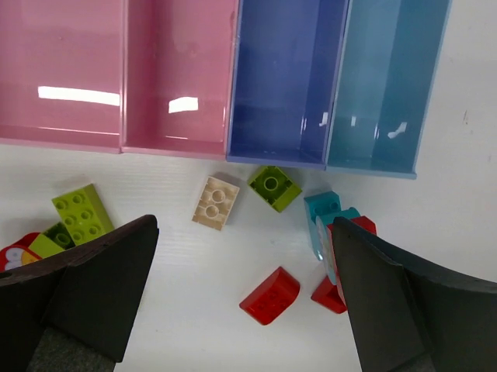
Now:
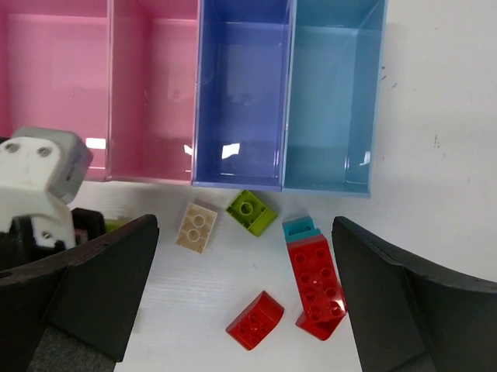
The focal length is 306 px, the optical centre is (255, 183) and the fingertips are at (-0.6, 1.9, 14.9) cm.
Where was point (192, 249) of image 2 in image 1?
[210, 226]
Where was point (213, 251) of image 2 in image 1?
[232, 227]
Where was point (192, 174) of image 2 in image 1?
[226, 148]
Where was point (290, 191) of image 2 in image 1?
[332, 169]
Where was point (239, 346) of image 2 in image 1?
[254, 321]
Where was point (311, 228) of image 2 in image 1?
[338, 205]
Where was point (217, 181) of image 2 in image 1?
[253, 156]
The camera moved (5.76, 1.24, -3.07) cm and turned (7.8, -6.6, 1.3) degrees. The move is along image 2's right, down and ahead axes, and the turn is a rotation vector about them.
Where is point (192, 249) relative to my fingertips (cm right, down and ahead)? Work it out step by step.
Match in image 1: (210, 226)
Lens distortion: small
Without the rotation = (210, 226) rotated by (-7.8, 6.6, -1.3) degrees = (246, 270)
Parallax in x = 246 - 192 = 54 px
Pixels from centre = 246 - 255 = -9 px
Depth = (focal length * move right - pixels from centre * move ahead) / parallax = (306 * 5.76 - (-9) * (-3.07)) / 54 = (1762.56 - 27.63) / 54 = 1734.93 / 54 = 32.1 cm
Right of the camera = (x - centre x) * depth / focal length = (192 - 255) * 32.1 / 306 = -6.6 cm
Down from the camera = (y - centre y) * depth / focal length = (249 - 183) * 32.1 / 306 = 6.9 cm
From the fingertips = (right, down, depth) - fingertips = (-6.6, 6.9, 32.1) - (-0.6, 1.9, 14.9) = (-6.0, 5.0, 17.2) cm
Between the fingers? no
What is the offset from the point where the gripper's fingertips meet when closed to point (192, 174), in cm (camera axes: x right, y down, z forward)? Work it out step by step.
Match in image 1: (226, 148)
Lens distortion: small
Without the rotation = (226, 148) rotated by (-7.8, 6.6, -1.3) degrees = (261, 190)
Parallax in x = 261 - 192 = 69 px
Pixels from centre = 261 - 255 = 6 px
Depth = (focal length * move right - pixels from centre * move ahead) / parallax = (306 * 5.76 - 6 * (-3.07)) / 69 = (1762.56 - (-18.42)) / 69 = 1780.98 / 69 = 25.8 cm
Right of the camera = (x - centre x) * depth / focal length = (192 - 255) * 25.8 / 306 = -5.3 cm
Down from the camera = (y - centre y) * depth / focal length = (174 - 183) * 25.8 / 306 = -0.8 cm
From the fingertips = (right, down, depth) - fingertips = (-5.3, -0.8, 25.8) - (-0.6, 1.9, 14.9) = (-4.7, -2.7, 10.9) cm
Between the fingers? no
